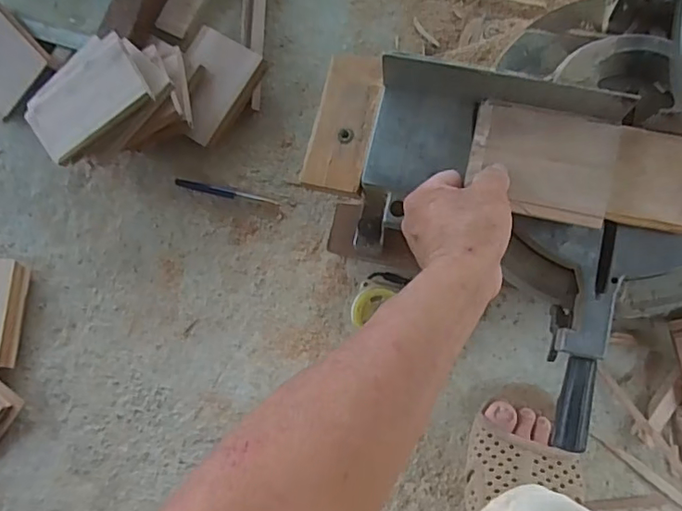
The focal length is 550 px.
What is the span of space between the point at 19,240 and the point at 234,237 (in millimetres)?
257

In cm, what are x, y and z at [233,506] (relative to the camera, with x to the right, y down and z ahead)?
(-4.7, 11.2, 25.0)

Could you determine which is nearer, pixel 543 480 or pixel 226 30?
pixel 543 480

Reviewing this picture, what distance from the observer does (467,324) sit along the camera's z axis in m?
0.379

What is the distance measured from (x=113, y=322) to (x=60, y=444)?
0.143 meters

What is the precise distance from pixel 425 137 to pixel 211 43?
302mm

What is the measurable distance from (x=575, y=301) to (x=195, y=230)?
416 millimetres

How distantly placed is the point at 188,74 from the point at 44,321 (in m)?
0.326

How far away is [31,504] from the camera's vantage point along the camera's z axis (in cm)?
62.4

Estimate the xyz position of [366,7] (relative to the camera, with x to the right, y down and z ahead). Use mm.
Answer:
(30, -292, 653)

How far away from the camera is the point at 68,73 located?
0.628 metres

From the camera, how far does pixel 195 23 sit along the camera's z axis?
0.675m

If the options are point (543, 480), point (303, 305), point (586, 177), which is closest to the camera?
point (586, 177)

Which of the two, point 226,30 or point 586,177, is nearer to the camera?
point 586,177

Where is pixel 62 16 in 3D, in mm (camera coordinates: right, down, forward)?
(-335, -289, 688)

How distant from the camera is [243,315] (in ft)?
2.045

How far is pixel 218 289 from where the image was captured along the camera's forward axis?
2.072ft

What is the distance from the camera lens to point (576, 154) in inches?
18.39

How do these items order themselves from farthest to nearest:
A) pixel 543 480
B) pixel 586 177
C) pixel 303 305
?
pixel 303 305 → pixel 543 480 → pixel 586 177

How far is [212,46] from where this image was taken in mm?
650

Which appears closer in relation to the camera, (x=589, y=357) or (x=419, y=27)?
(x=589, y=357)

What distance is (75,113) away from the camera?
604mm

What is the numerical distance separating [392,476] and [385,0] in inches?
21.46
